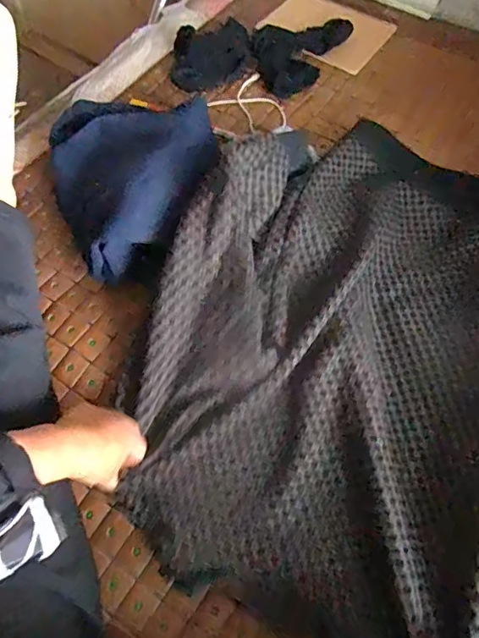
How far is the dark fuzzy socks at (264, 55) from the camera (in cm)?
85.0
